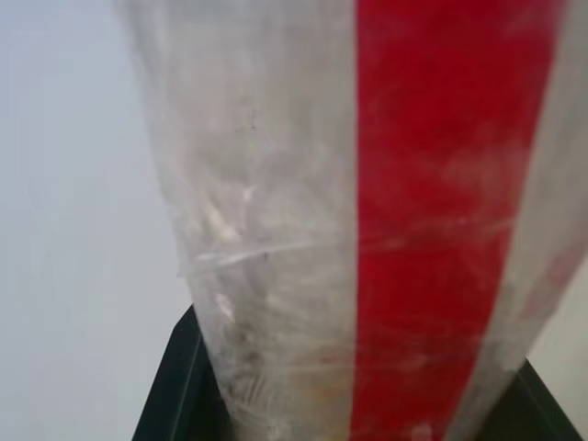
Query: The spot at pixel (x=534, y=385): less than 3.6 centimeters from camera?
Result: Nope.
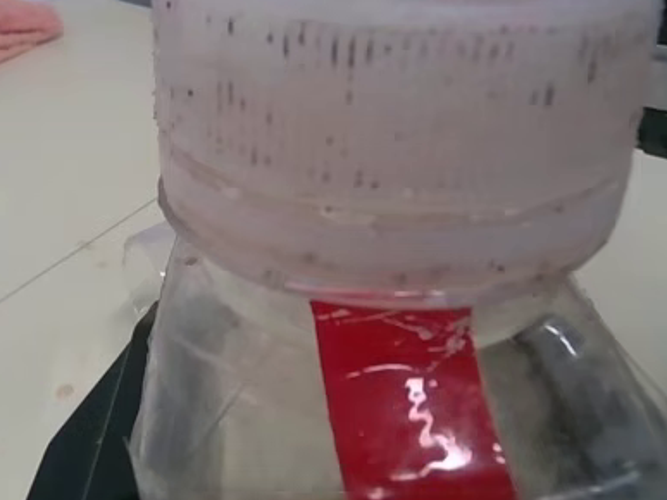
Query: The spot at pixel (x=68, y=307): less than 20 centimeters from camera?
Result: Nope.
